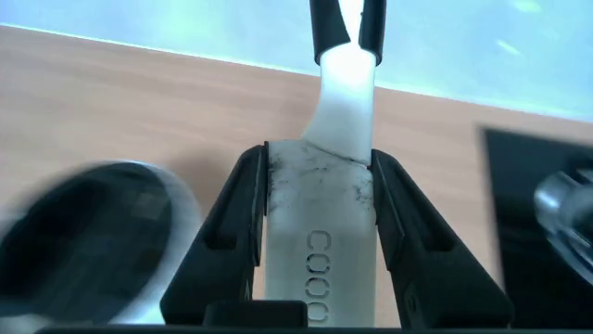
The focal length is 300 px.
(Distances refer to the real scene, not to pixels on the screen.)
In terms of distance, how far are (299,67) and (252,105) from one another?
13.7cm

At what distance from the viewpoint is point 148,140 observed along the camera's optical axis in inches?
24.31

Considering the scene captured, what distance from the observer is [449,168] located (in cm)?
56.9

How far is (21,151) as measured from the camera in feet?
1.971

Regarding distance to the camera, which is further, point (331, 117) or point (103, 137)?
point (103, 137)

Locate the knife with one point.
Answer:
[326, 232]

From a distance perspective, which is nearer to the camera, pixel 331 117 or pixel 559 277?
pixel 331 117

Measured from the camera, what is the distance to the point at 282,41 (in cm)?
64.7

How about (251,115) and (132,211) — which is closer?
(132,211)

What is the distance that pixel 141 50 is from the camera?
2.543 feet

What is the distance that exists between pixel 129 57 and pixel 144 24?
11.7 centimetres

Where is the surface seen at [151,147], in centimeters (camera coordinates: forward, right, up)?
(60.3, -28.9, 4.0)

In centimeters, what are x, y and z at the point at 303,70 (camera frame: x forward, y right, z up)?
(68.7, 1.7, 22.1)

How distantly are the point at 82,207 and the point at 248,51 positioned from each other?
52.3 cm

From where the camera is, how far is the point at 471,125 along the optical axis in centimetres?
62.2

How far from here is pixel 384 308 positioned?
394 millimetres

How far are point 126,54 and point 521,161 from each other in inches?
37.29

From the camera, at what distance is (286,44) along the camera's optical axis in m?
0.652
